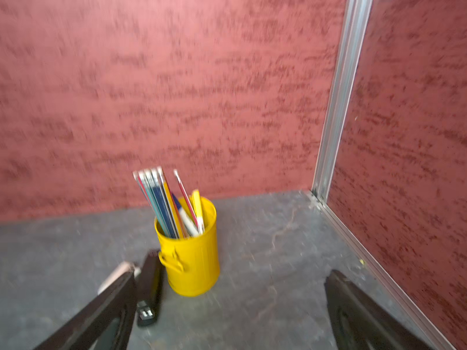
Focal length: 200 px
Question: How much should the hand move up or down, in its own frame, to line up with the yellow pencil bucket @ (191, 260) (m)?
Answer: It's 0.150m down.

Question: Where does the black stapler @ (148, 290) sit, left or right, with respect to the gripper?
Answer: Left, I think.

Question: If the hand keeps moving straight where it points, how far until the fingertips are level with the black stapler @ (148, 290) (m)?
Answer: Approx. 0.119m.

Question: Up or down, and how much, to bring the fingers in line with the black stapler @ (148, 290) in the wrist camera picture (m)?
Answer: Roughly 0.182m down.

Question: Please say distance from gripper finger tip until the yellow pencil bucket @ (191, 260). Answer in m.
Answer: Around 0.214m to the yellow pencil bucket @ (191, 260).

